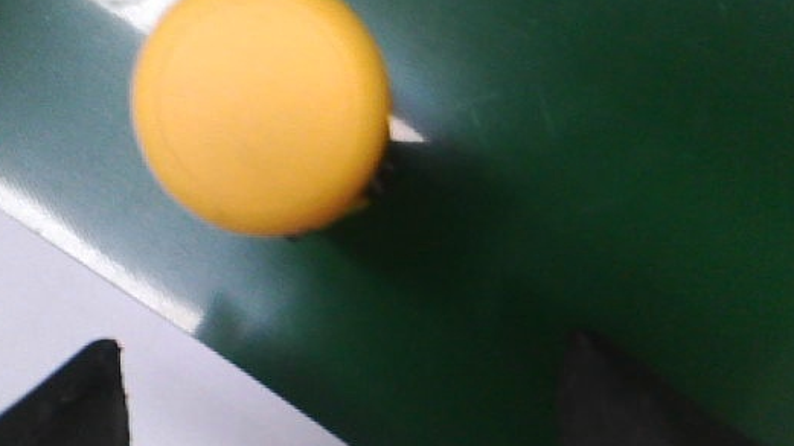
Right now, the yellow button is 2in from the gripper tips.
